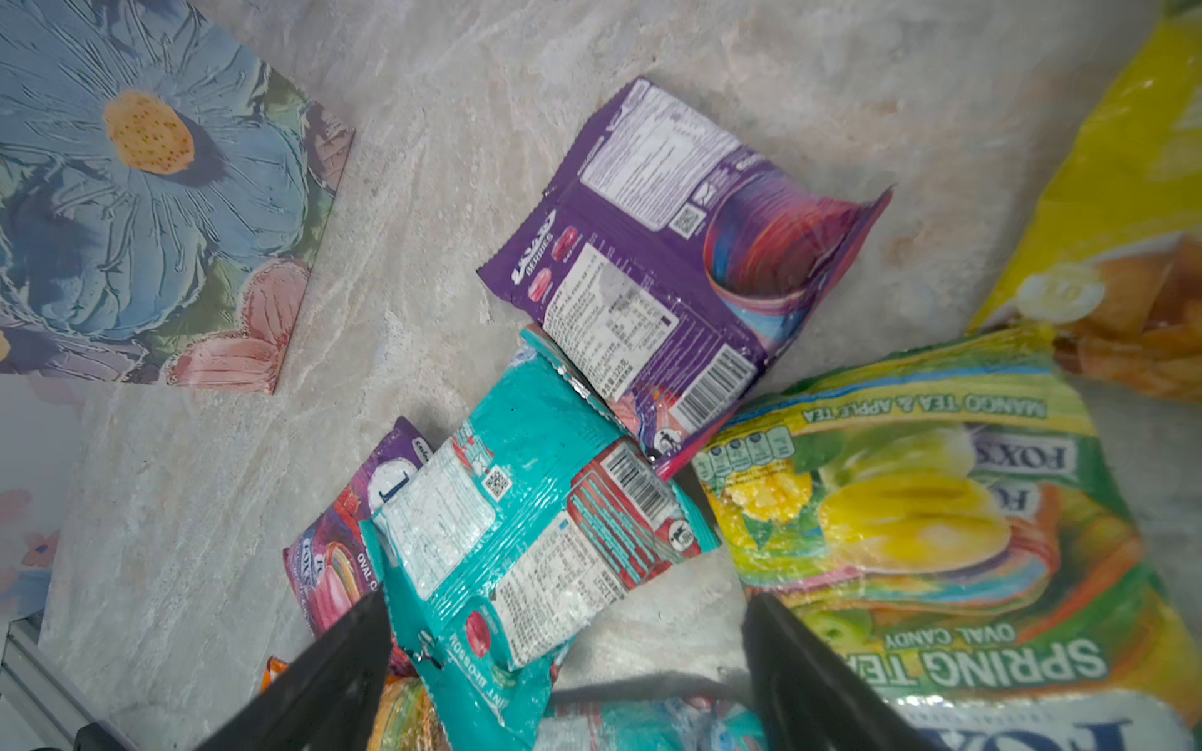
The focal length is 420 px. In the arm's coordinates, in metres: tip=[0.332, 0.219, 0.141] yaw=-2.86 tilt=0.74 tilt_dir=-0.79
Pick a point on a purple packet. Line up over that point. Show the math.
Purple packet: at (670, 260)
Going straight down, the gripper lands at: (653, 537)
Offset right in the image ≈ 0.014 m
Offset up in the image ≈ 0.110 m
Image right, in the arm's axes = (cos(yaw), sin(yaw)) = (cos(-2.86), sin(-2.86)) = (-0.961, -0.278)
Image up, in the arm's axes = (-sin(yaw), cos(yaw)) = (0.278, -0.961)
Move = offset right × image right + offset up × image up = 0.014 × (-0.961, -0.278) + 0.110 × (0.278, -0.961) = (0.017, -0.110) m
New position = tip + move = (0.332, 0.219) + (0.017, -0.110) = (0.349, 0.109) m
Distance to move = √(0.017² + (-0.110)²) = 0.111 m
Lined up already (within 0.02 m)? 0.111 ≥ 0.02, so no
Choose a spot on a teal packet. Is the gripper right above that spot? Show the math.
Teal packet: at (520, 520)
Going straight down, the gripper lands at: (653, 537)
Offset right in the image ≈ -0.060 m
Offset up in the image ≈ 0.005 m
Image right, in the arm's axes = (cos(yaw), sin(yaw)) = (cos(-2.86), sin(-2.86)) = (-0.961, -0.278)
Image up, in the arm's axes = (-sin(yaw), cos(yaw)) = (0.278, -0.961)
Move = offset right × image right + offset up × image up = -0.060 × (-0.961, -0.278) + 0.005 × (0.278, -0.961) = (0.059, 0.012) m
New position = tip + move = (0.332, 0.219) + (0.059, 0.012) = (0.391, 0.231) m
Distance to move = √(0.059² + 0.012²) = 0.060 m
Lined up (within 0.02 m)? 0.060 ≥ 0.02, so no
